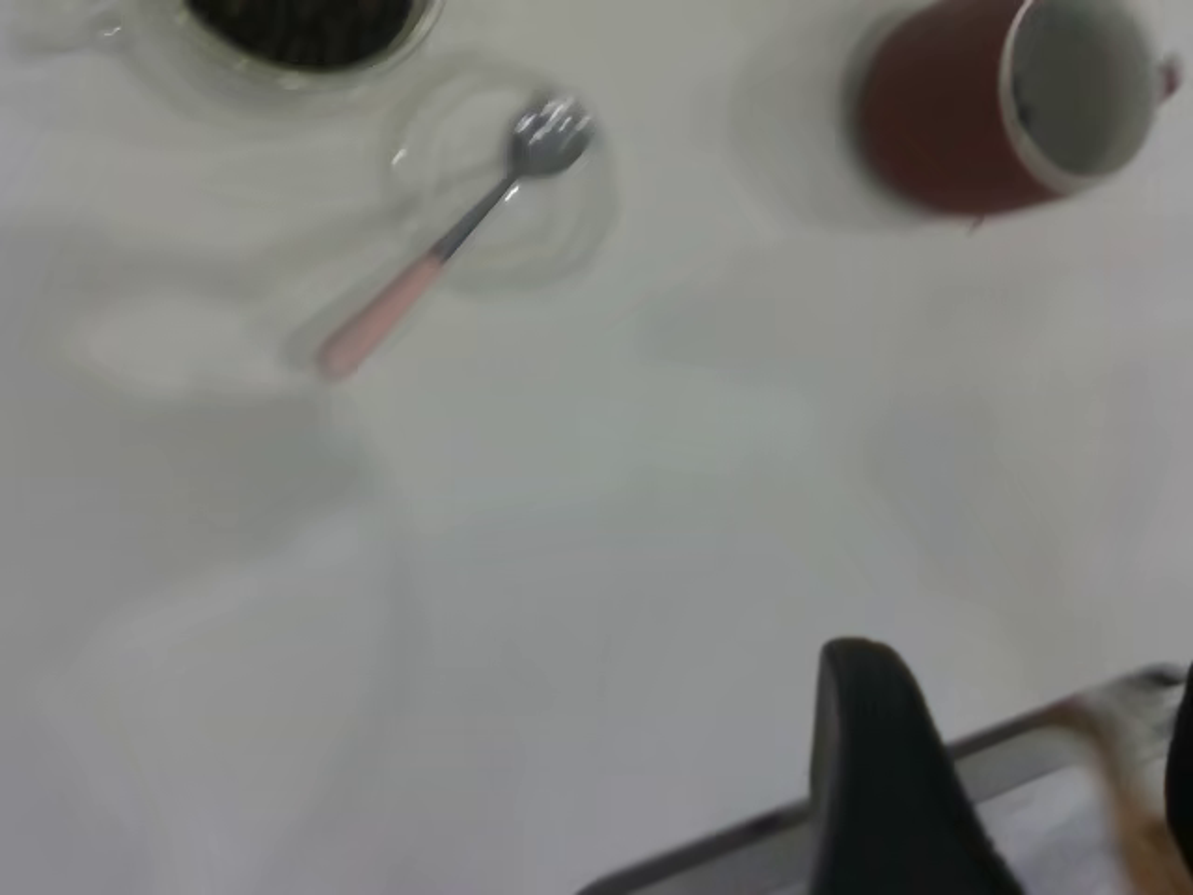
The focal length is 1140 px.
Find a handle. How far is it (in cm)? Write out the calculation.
Location: (342, 355)
Edges: (323, 374), (439, 258)
Size in pixels = √((439 − 323)² + (374 − 258)²) = 164 px
True size ≈ 6.1 cm
Distance from the camera = focal length × true size / size in pixels = 1140 × 6.1 / 164 = 42.4 cm
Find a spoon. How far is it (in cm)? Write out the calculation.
Location: (552, 131)
Edges: (330, 377), (578, 104)
Size in pixels = √((578 − 330)² + (377 − 104)²) = 369 px
True size ≈ 14.2 cm
Distance from the camera = focal length × true size / size in pixels = 1140 × 14.2 / 369 = 43.9 cm
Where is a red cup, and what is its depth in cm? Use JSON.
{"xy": [1000, 103], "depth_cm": 41.5}
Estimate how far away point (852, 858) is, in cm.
8.3
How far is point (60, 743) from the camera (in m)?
0.400
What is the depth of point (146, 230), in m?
0.389
